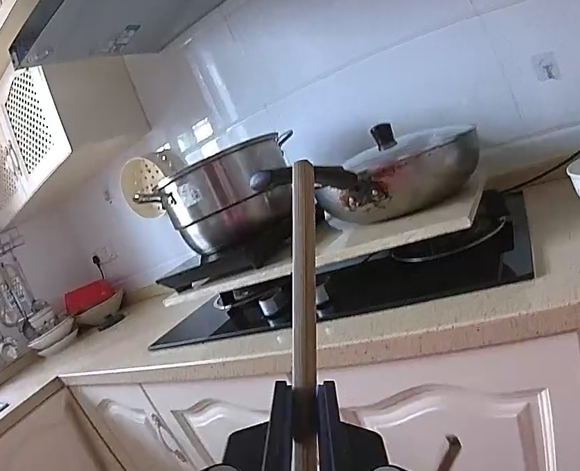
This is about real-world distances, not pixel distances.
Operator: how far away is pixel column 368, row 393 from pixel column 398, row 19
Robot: 81.5 cm.
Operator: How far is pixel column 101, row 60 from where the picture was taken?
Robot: 122.0 cm.
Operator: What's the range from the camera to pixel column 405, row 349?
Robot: 49.0 cm.
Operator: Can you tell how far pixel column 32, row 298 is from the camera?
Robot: 152.1 cm.
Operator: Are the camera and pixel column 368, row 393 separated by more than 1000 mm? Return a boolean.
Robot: False
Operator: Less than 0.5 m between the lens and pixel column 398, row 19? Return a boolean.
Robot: False
